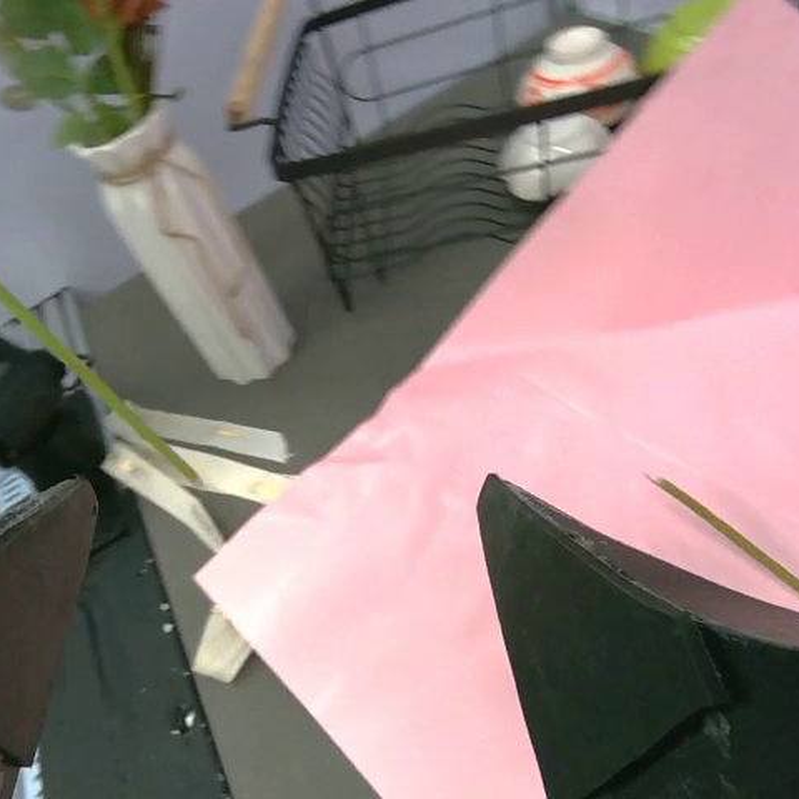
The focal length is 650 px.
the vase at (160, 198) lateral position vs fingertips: Left: 94 millimetres
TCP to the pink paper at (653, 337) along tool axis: 255 millimetres
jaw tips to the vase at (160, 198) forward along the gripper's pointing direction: 320 millimetres
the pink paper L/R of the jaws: Right
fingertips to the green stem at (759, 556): 332 millimetres
